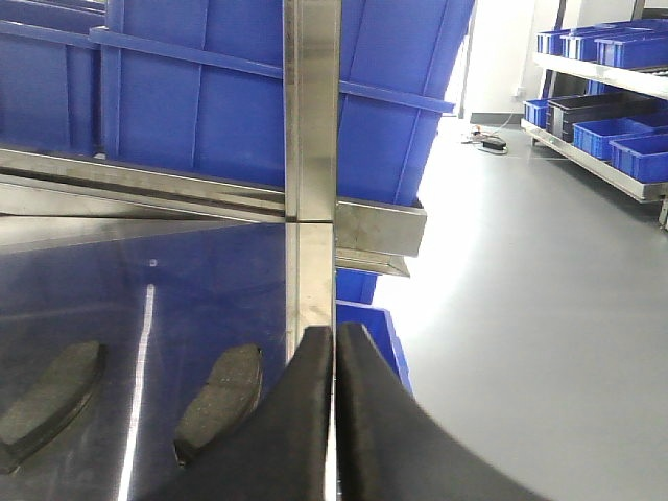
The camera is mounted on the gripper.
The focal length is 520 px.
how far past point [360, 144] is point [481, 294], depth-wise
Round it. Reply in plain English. How much farther point [481, 294] is than point [360, 144] from the camera: 1.5 m.
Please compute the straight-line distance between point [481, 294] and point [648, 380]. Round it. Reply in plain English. The estimated distance from point [648, 380] to point [481, 294] is 0.7 m.
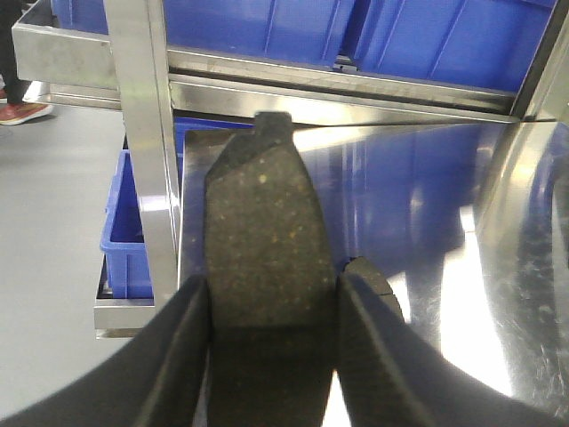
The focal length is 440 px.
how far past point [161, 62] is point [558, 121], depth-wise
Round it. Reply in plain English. How much farther point [558, 121] is than point [161, 62] from the camera: 0.2 m.
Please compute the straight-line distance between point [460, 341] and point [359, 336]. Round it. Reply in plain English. The estimated distance from point [359, 336] to point [460, 341] is 0.3 m.
